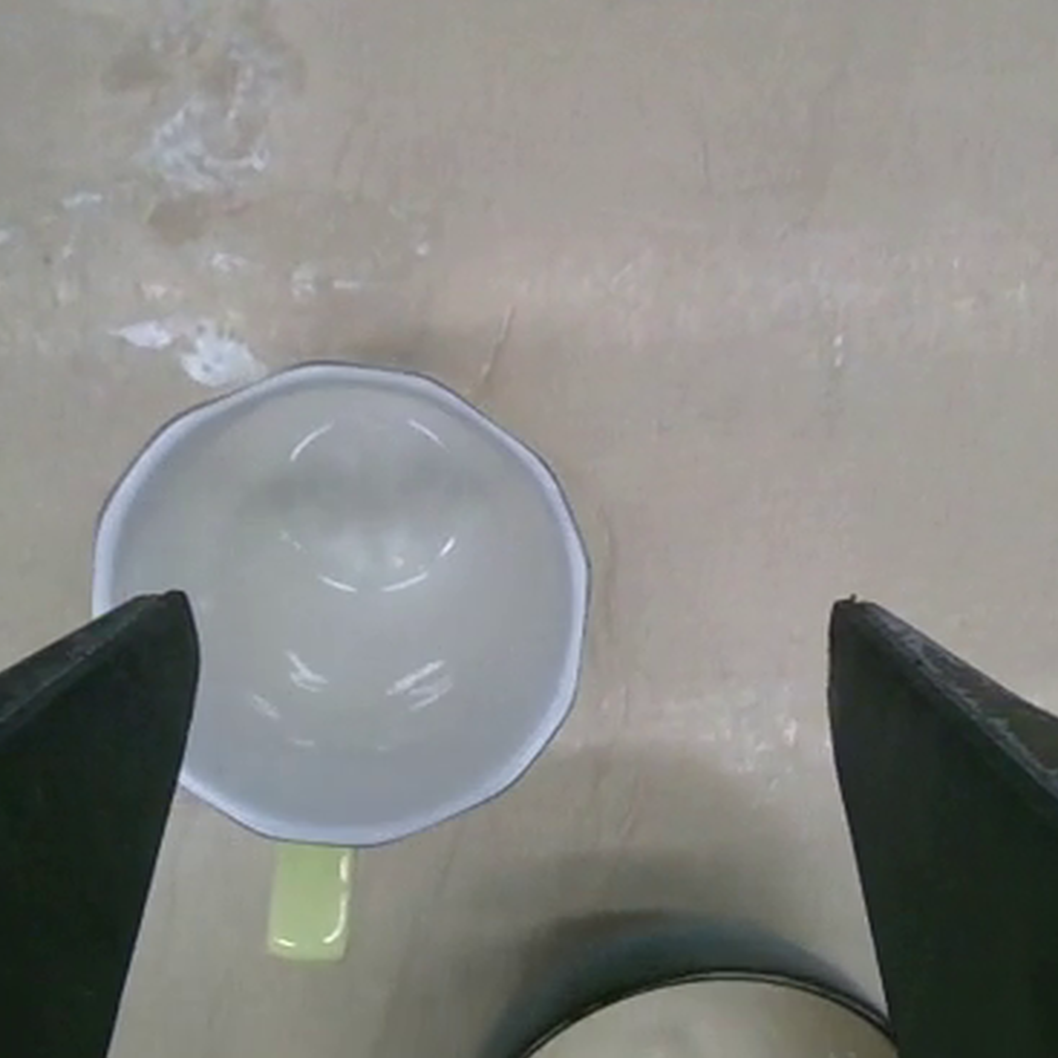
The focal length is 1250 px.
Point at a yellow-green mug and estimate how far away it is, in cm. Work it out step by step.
Pixel: (341, 598)
Endpoints: (236, 391), (465, 811)
Size in pixels = √((465 - 236)² + (811 - 391)²) = 478 px
Actual size ≈ 8.2 cm
Depth = focal length · actual size / size in pixels = 1250 · 8.2 / 478 = 21.4 cm
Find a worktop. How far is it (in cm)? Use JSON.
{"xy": [947, 234], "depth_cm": 32.8}
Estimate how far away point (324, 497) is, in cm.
21.5
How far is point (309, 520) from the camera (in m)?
0.22
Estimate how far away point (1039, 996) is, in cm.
8.1
